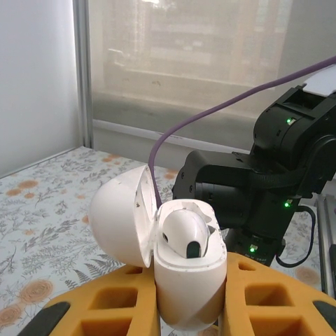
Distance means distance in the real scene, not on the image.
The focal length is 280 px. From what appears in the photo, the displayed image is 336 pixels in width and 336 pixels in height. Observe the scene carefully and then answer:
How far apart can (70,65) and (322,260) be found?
0.832 m

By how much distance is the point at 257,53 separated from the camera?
694 mm

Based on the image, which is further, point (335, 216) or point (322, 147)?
point (335, 216)

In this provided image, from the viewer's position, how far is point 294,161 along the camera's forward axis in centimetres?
23.6

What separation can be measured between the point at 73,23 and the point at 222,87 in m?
0.476

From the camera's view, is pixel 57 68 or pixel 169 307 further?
pixel 57 68

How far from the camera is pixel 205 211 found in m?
0.085

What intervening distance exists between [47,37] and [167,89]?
0.348 m

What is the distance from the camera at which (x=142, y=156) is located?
94.5 centimetres

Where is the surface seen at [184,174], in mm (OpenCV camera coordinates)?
(16, 6, 270)

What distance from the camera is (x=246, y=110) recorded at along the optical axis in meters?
0.755

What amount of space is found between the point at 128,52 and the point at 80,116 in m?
0.257

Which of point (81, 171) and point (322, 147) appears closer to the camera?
point (322, 147)

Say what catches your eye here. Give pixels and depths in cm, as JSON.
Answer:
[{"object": "white charging case", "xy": [189, 280], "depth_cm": 6.6}]

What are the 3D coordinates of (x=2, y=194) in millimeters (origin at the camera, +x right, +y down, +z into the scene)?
(-353, 56, 606)

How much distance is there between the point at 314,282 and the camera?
421 mm

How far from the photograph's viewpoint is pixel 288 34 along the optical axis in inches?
25.58

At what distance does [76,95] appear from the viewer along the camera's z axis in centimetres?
90.0
